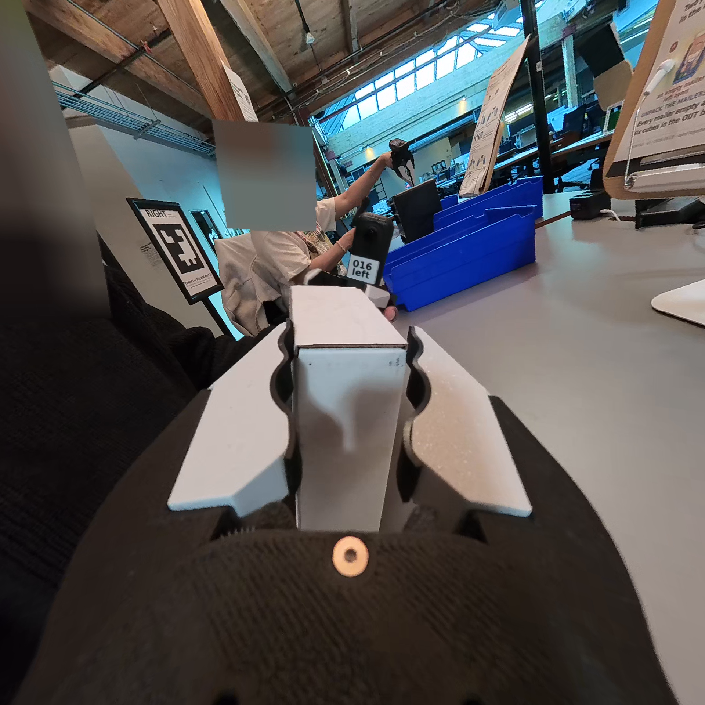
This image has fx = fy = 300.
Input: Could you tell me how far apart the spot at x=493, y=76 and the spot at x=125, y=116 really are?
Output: 4.211 m
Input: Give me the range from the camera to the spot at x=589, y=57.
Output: The depth is 1.974 m.
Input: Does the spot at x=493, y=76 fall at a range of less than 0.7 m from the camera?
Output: No.
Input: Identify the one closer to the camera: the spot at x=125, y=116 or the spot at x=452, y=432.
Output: That would be the spot at x=452, y=432.
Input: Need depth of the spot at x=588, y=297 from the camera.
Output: The spot at x=588, y=297 sits about 0.397 m away.
